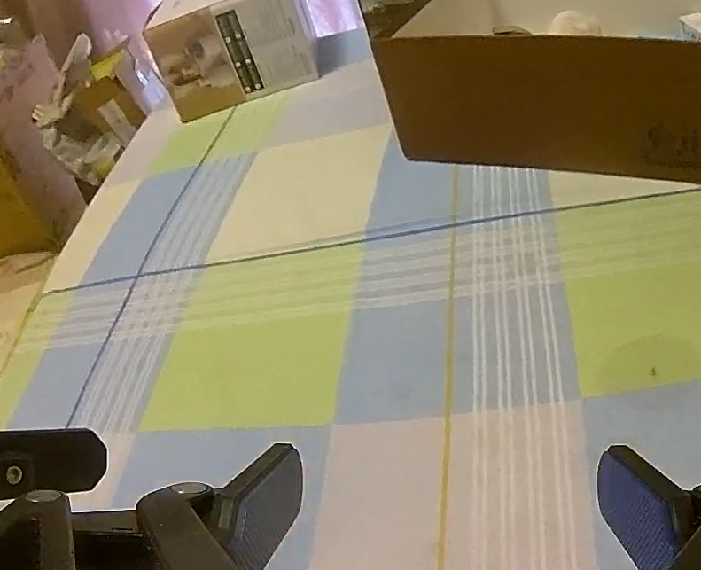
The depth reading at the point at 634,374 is 35.0 cm.
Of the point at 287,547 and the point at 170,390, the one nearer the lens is the point at 287,547.
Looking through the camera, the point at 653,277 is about 39.8 cm away.
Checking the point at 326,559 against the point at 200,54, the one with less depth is the point at 326,559.
